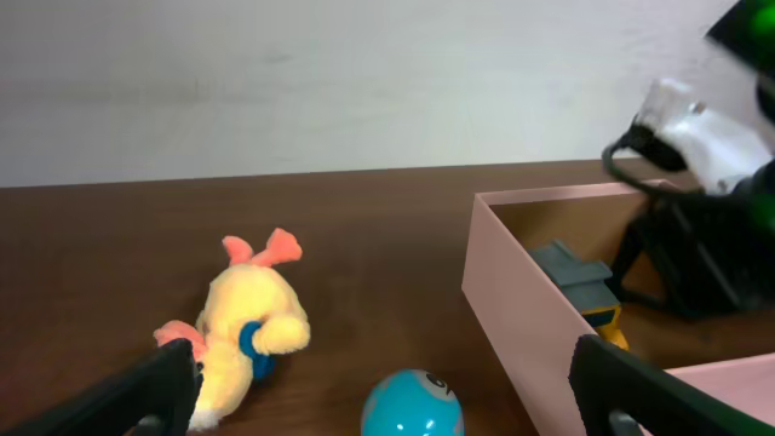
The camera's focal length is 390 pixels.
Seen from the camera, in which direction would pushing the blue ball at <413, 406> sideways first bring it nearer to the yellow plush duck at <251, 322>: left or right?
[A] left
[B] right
A
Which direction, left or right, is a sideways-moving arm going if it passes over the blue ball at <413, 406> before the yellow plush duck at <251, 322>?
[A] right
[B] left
B
